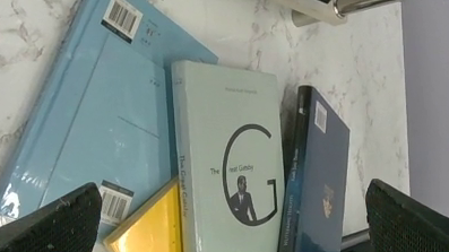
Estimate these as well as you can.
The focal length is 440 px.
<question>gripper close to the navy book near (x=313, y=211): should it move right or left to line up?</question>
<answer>right</answer>
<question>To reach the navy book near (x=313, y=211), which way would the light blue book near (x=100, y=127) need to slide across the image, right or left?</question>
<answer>right</answer>
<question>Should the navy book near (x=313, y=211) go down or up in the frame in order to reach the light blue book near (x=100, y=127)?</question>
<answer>up</answer>
